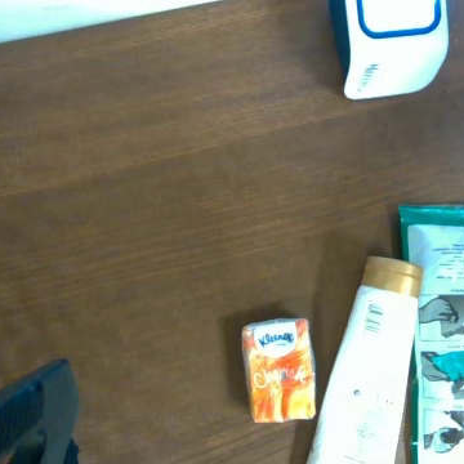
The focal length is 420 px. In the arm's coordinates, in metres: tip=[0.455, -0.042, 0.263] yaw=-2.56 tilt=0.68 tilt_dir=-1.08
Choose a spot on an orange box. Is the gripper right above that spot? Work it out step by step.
Orange box: pixel (277, 348)
Where the gripper would land: (261, 341)
Offset right in the image ~ 0.013 m
Offset up in the image ~ -0.006 m
Image right, in the arm's axes = (cos(yaw), sin(yaw)) = (cos(-2.56), sin(-2.56)) = (-0.836, -0.549)
Image up, in the arm's axes = (-sin(yaw), cos(yaw)) = (0.549, -0.836)
Move = offset right * image right + offset up * image up = 0.013 * (-0.836, -0.549) + (-0.006) * (0.549, -0.836) = (-0.014, -0.002) m
New position = tip + move = (0.455, -0.042) + (-0.014, -0.002) = (0.441, -0.044) m
Distance to move = sqrt((-0.014)**2 + (-0.002)**2) = 0.014 m
Lined up (within 0.02 m)? 0.014 < 0.02, so yes
